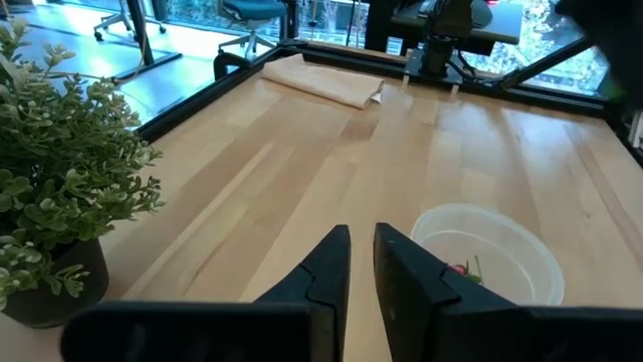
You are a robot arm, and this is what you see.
**Question:** How far is the spot at (x=591, y=128) from where the picture was taken?
(A) 109cm (B) 64cm
**Answer:** B

**Question:** Which is nearest the camera out of the spot at (x=599, y=124) and the spot at (x=445, y=149)?
(A) the spot at (x=599, y=124) (B) the spot at (x=445, y=149)
**Answer:** B

**Question:** For this photo, is the spot at (x=397, y=302) or the spot at (x=170, y=220) closer to the camera?
(A) the spot at (x=170, y=220) (B) the spot at (x=397, y=302)
**Answer:** B

**Question:** how far apart the spot at (x=445, y=149) and the spot at (x=599, y=124)
(A) 83cm (B) 39cm
**Answer:** B

**Question:** Assess if the spot at (x=362, y=240) is at a larger distance from the camera than the spot at (x=117, y=167).
(A) No (B) Yes
**Answer:** B

**Question:** Distance from the spot at (x=117, y=167) to the spot at (x=591, y=128)?
(A) 126cm (B) 79cm
**Answer:** B

